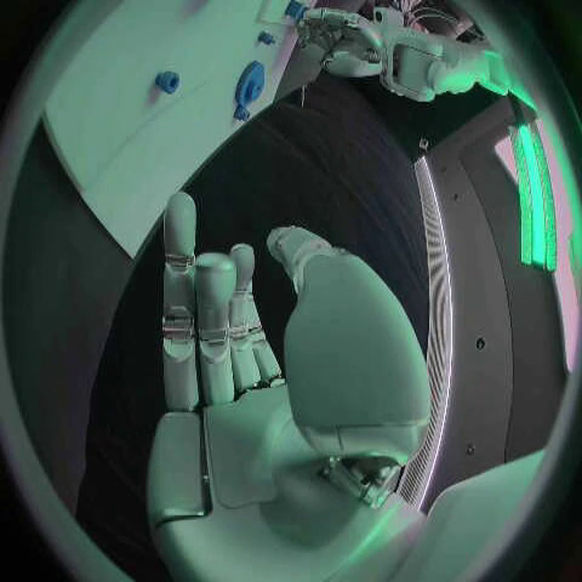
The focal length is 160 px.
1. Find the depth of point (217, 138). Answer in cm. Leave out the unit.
19.8
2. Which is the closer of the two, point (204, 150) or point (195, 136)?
point (195, 136)
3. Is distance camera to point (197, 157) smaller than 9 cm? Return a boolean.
False
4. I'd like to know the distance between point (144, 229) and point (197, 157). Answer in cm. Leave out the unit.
10.6
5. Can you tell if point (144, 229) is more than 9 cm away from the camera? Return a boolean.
True
